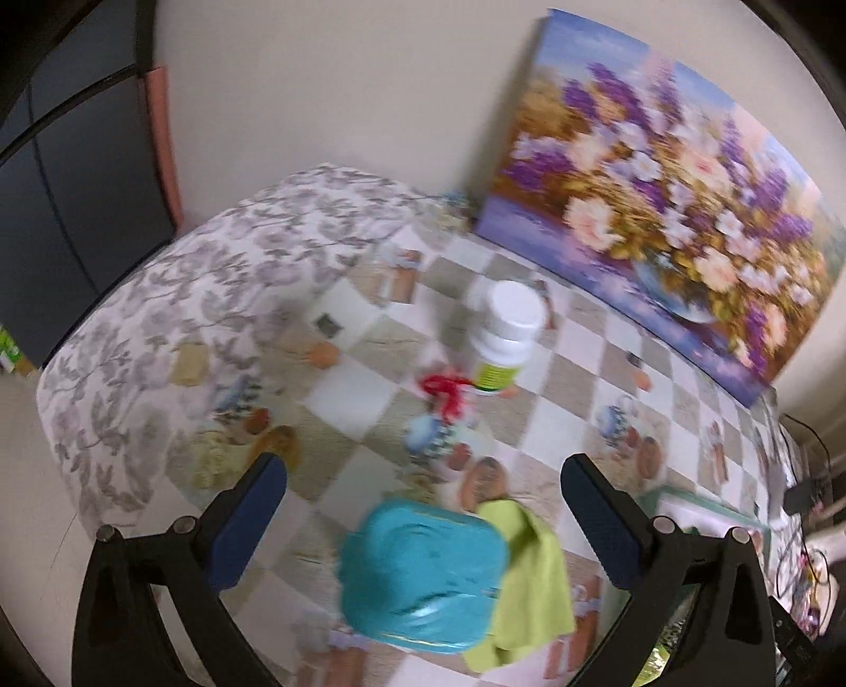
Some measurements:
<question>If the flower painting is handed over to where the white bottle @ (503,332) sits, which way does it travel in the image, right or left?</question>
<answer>Left.</answer>
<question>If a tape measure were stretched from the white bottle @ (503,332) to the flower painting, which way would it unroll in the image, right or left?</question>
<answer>Right.</answer>
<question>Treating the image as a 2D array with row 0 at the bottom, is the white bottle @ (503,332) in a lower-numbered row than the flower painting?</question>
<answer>Yes.</answer>
